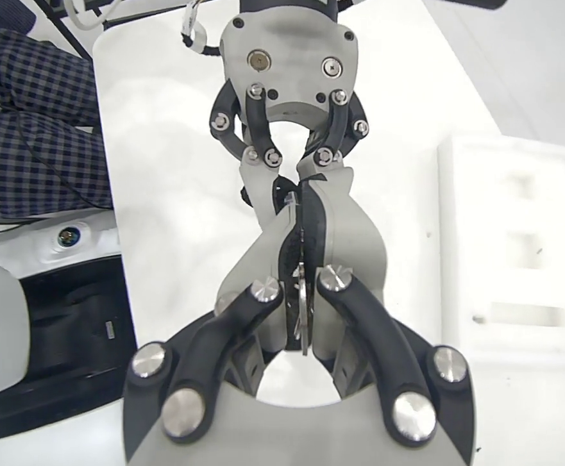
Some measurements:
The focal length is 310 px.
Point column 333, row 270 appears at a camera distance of 9.0 cm.
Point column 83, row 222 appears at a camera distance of 70.8 cm.
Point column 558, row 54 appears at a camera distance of 114.9 cm.
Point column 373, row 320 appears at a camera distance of 7.6 cm.
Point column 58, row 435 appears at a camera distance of 62.6 cm.
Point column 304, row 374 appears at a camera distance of 40.0 cm.
